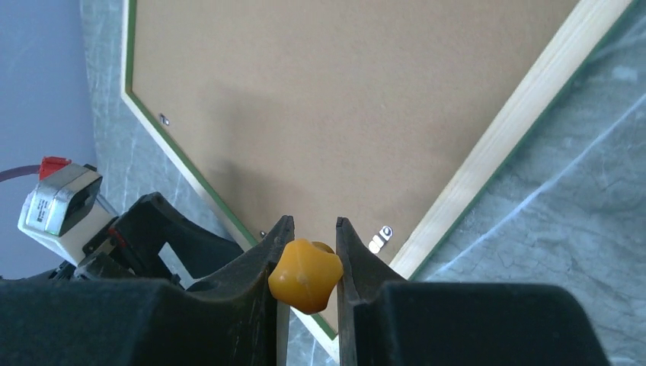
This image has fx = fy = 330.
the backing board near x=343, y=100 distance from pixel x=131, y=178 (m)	0.462
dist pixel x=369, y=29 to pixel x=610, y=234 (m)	0.166
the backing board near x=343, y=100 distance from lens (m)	0.222
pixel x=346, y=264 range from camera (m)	0.091
